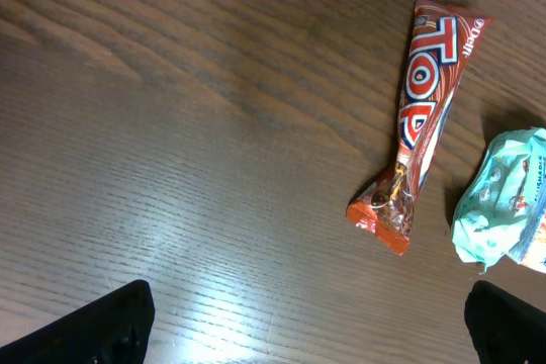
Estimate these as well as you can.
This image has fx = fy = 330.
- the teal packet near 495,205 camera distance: 9.5 inches
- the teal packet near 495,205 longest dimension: 4.3 inches
